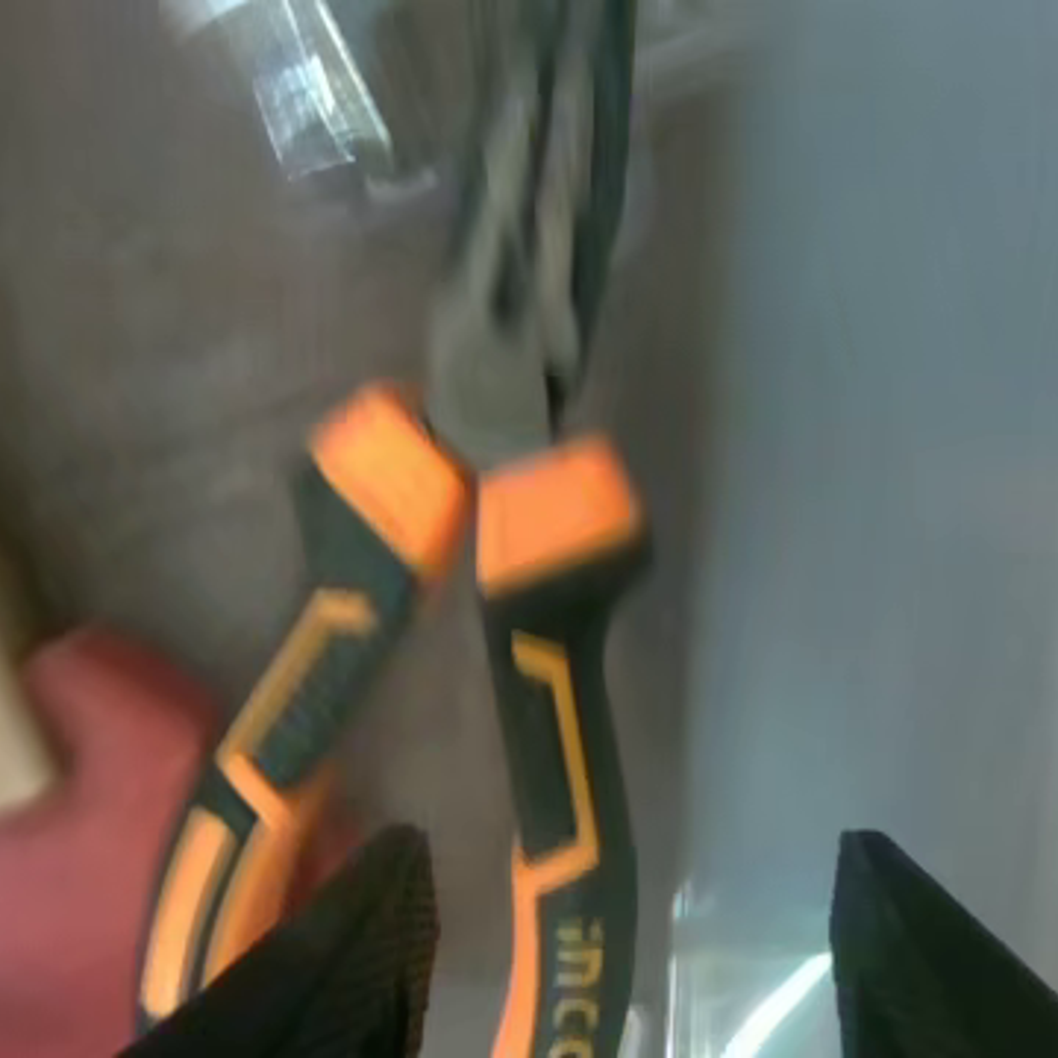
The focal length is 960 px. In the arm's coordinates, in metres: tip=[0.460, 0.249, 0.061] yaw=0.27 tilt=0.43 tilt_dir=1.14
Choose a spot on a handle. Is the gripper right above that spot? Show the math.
Handle: pixel (201, 915)
Spot straight below the gripper: (507, 695)
Gap right in the image ≈ -0.044 m
Gap up in the image ≈ -0.015 m
Image right, in the arm's axes = (cos(yaw), sin(yaw)) = (cos(0.27), sin(0.27)) = (0.964, 0.267)
Image up, in the arm's axes = (-sin(yaw), cos(yaw)) = (-0.267, 0.964)
Move = gap right × image right + gap up × image up = -0.044 × (0.964, 0.267) + (-0.015) × (-0.267, 0.964) = (-0.038, -0.026) m
Goal = tip + move = (0.460, 0.249) + (-0.038, -0.026) = (0.422, 0.223) m
Distance to move = √((-0.038)² + (-0.026)²) = 0.046 m
Lined up (within 0.02 m)? 0.046 ≥ 0.02, so no
